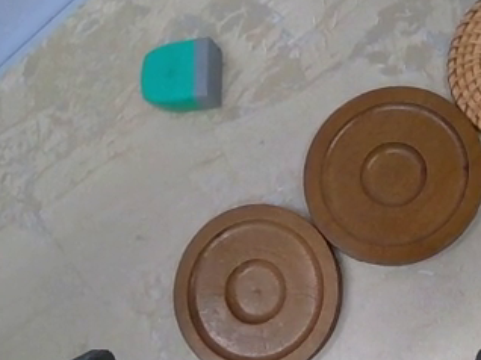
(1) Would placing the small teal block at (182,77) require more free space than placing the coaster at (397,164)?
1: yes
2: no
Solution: 2
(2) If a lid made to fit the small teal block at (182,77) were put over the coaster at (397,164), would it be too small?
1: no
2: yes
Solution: 2
